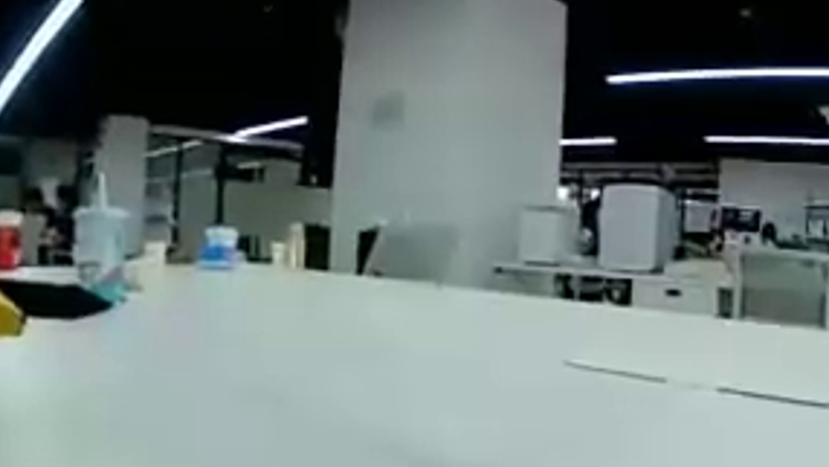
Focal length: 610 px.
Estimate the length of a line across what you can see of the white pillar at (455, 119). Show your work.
Actual size ~ 147.6 cm
Endpoints: (341, 111), (561, 128)
Apparent size = sqrt((561 - 341)**2 + (128 - 111)**2) = 221 px
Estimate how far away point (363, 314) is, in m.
1.01
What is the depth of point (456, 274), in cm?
334.5
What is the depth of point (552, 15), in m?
3.99
